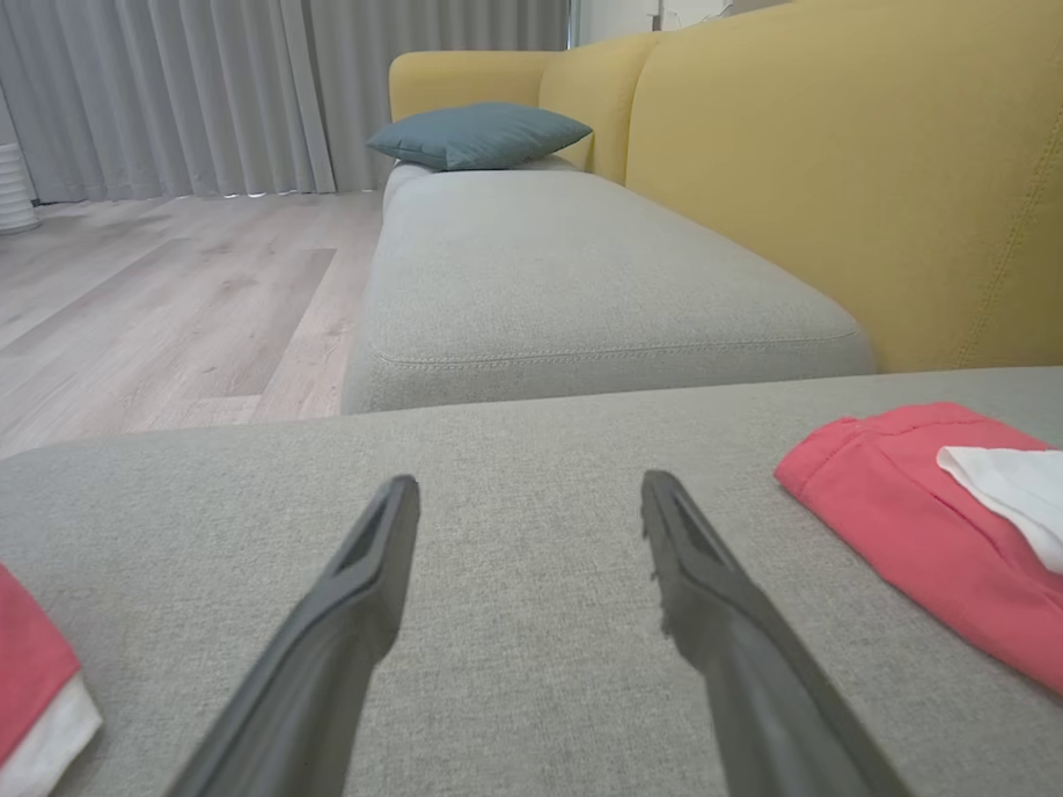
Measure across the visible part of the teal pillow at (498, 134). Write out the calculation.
Actual size ≈ 65.7 cm
Edge pixels: (368, 142), (590, 130)
Apparent size = √((590 − 368)² + (142 − 130)²) = 222 px
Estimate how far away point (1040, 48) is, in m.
0.453
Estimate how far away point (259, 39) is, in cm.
290.7
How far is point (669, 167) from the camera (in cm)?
118.7
